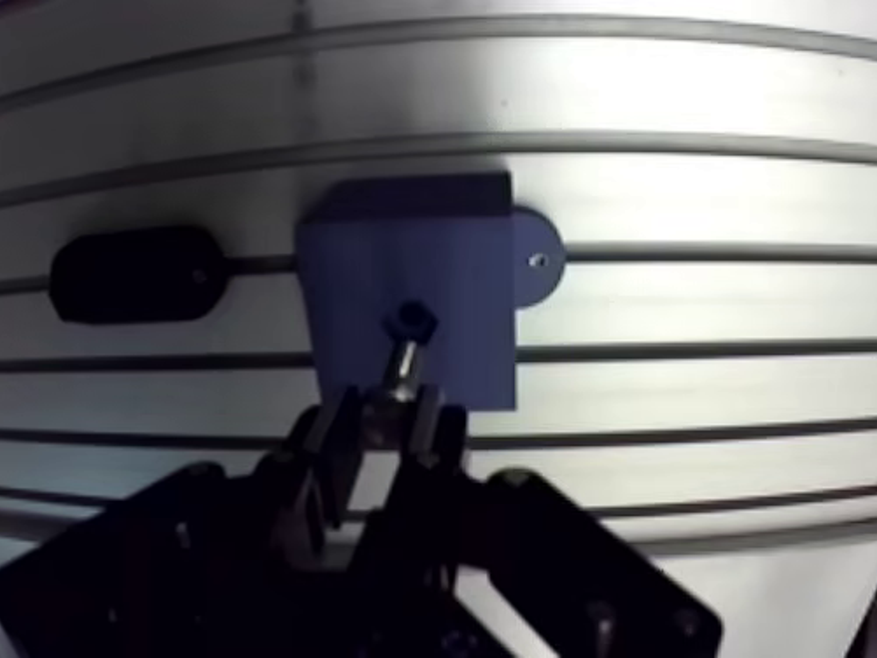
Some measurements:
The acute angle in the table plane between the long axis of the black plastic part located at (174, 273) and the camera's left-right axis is 2 degrees.
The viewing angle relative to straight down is 26 degrees.
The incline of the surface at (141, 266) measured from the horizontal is 18 degrees.
